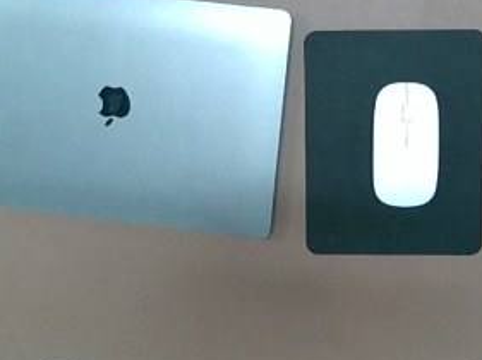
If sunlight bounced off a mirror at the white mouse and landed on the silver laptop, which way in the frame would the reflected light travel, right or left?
left
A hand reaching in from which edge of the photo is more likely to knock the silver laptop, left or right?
left
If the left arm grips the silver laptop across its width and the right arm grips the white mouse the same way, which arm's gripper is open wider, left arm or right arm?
left arm
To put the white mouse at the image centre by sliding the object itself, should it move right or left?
left
